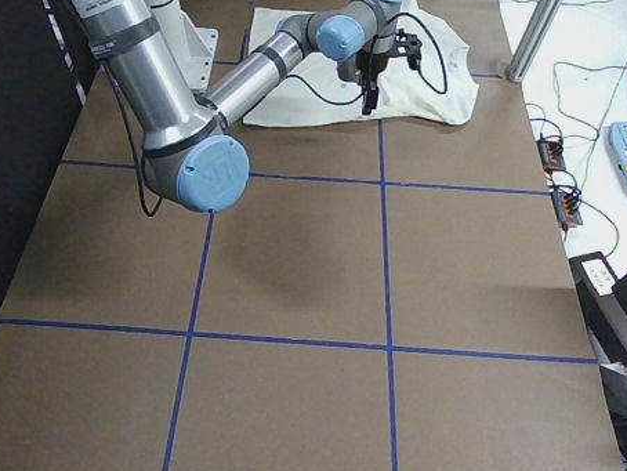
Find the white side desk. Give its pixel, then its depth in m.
(577, 71), 1.619 m
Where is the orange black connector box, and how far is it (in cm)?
(550, 151), 138.1 cm
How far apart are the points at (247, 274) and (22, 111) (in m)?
0.638
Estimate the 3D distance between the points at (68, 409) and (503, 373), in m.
0.820
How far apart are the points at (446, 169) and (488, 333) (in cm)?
41.5
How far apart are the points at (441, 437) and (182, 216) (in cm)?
69.8
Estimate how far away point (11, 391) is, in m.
0.957
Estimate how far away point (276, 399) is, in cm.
95.0
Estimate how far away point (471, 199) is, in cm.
121.4
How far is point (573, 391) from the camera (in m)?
0.956
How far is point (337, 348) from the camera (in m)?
1.003
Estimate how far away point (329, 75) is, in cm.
144.6
